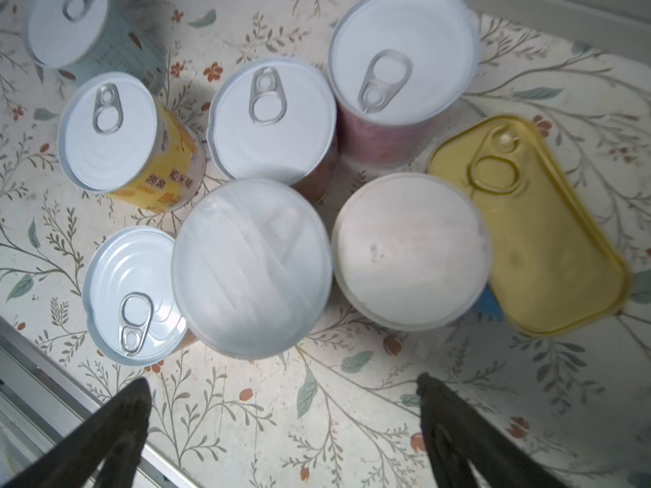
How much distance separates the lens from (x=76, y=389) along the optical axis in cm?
20.2

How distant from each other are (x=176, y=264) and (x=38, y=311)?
0.689 ft

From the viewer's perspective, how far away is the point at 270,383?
0.195m

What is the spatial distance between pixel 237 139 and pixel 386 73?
87mm

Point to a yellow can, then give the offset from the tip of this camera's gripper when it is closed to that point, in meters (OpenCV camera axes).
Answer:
(109, 131), offset (-0.123, -0.116, 0.061)

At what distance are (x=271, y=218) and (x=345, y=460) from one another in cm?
16.4

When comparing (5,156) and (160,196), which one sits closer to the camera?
(160,196)

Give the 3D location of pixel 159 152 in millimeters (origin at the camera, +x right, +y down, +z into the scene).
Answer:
(-105, -54, 159)

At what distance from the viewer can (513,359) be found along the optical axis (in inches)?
7.45

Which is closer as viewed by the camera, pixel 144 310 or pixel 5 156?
pixel 144 310

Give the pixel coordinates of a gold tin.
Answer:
(532, 228)

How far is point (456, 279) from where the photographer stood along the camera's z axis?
0.404 feet

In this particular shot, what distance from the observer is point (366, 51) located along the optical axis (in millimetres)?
150

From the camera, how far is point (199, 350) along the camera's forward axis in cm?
20.0

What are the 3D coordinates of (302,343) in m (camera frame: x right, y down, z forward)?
(-0.018, 0.066, 0.197)

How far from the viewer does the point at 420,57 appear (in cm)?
14.8

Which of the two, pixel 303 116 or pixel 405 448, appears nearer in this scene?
pixel 303 116

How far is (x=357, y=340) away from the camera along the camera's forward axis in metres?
0.195

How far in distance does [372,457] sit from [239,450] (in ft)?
0.300
